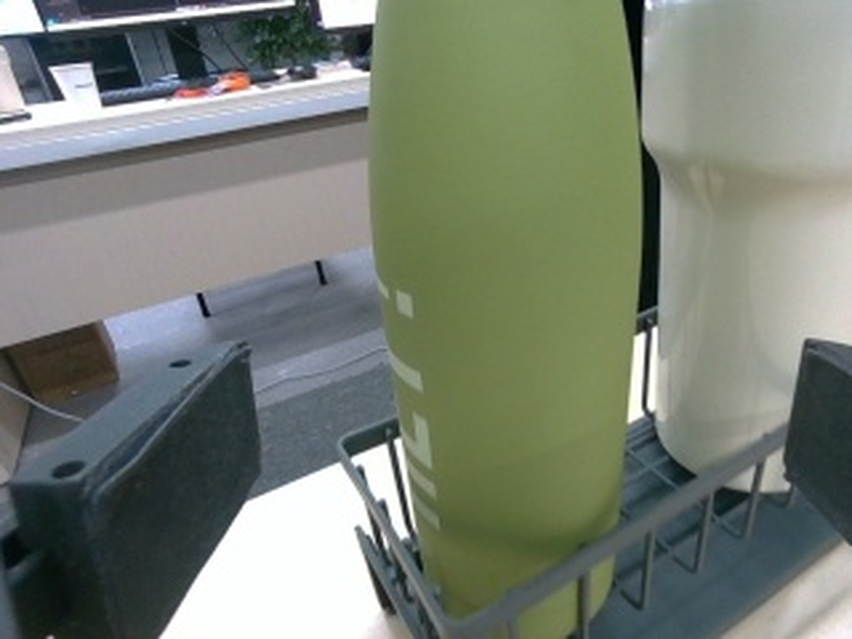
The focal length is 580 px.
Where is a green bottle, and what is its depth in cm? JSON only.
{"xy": [507, 161], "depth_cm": 11.4}
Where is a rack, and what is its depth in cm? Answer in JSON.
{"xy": [725, 547], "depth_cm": 25.3}
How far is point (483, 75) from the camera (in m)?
0.11
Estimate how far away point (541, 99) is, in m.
0.11
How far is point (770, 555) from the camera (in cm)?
25.2
